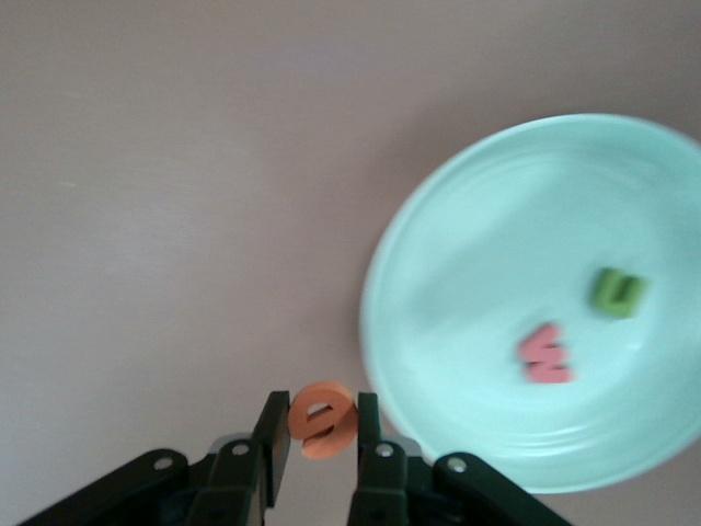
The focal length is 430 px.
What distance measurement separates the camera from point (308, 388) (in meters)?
0.148

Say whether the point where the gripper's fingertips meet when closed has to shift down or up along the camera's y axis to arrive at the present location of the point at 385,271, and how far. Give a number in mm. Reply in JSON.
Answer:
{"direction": "up", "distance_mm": 57}

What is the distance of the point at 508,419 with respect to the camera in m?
0.244

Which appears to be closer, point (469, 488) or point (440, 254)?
point (469, 488)

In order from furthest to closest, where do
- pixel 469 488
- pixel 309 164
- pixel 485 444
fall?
pixel 485 444
pixel 309 164
pixel 469 488

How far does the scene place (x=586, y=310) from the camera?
230 millimetres

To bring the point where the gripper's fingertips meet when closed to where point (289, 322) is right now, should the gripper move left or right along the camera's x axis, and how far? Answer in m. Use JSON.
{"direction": "left", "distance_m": 0.025}

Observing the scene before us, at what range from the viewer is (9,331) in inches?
9.51

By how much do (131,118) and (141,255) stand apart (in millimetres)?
72

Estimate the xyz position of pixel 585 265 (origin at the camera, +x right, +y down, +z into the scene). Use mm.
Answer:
(124, 1, 224)

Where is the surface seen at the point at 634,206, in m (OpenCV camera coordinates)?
(0.144, -0.030, 0.215)

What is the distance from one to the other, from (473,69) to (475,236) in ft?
0.271

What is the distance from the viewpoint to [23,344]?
0.243m

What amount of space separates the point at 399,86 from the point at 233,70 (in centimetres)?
8.3

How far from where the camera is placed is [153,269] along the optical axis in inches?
9.14

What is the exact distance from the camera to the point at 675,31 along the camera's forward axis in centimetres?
20.3

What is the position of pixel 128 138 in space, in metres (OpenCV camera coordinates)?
(-0.116, -0.065, 0.217)

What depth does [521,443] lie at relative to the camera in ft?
0.799

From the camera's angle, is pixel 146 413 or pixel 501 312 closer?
pixel 501 312

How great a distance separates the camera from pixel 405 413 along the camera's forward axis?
0.225m

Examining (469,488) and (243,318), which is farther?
(243,318)

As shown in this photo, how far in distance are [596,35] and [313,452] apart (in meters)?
0.228

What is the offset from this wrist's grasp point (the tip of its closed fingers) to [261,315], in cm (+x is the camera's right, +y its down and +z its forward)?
(-4.1, -3.2, 7.3)

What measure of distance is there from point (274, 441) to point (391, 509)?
0.052 m

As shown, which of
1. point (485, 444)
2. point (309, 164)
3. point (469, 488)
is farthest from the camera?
point (485, 444)

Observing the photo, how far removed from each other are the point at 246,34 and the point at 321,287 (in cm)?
13.3

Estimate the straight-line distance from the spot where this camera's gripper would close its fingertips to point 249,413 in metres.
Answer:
0.105
